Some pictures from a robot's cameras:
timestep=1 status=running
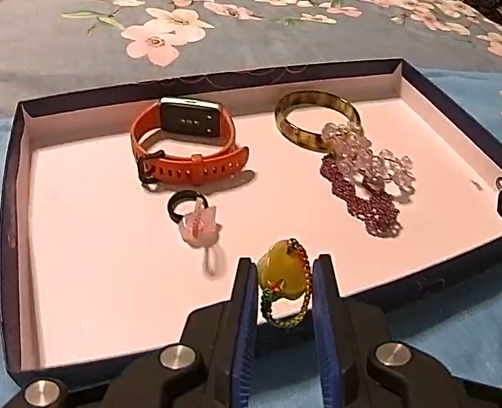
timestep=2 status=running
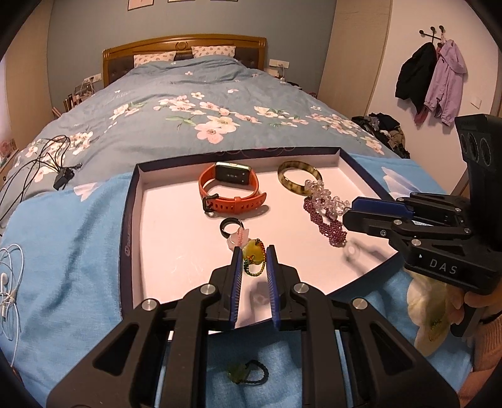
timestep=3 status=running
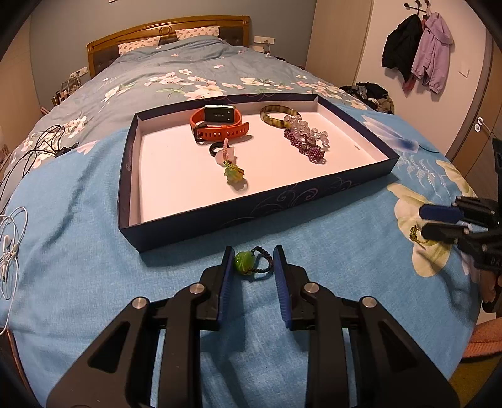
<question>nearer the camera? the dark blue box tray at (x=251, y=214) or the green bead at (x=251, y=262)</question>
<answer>The green bead, I think.</answer>
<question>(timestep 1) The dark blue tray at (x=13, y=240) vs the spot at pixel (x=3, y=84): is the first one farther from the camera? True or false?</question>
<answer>false</answer>
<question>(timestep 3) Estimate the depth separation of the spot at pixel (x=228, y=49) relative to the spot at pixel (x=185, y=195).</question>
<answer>I'd say 1132 millimetres.</answer>
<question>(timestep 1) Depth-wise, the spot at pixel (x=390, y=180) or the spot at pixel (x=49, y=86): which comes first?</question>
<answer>I'd say the spot at pixel (x=390, y=180).</answer>
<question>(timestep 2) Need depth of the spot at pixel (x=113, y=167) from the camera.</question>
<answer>That's 317 millimetres.</answer>
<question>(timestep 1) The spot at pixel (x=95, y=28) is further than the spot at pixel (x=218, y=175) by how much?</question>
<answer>by 236 millimetres</answer>
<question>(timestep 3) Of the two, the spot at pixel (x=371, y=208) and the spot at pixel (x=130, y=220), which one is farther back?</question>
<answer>Looks like the spot at pixel (x=371, y=208).</answer>
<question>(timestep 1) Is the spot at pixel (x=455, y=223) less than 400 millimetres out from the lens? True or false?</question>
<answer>true</answer>
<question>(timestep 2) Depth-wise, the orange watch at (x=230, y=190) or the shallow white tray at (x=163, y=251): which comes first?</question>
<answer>I'd say the shallow white tray.</answer>
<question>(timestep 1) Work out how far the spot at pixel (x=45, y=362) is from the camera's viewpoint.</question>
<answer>I'd estimate 172 millimetres.</answer>
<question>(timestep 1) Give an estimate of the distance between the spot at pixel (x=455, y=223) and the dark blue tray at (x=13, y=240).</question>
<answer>About 243 millimetres apart.</answer>
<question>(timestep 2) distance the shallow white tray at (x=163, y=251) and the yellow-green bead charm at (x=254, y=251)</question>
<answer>Looks like 85 millimetres.</answer>
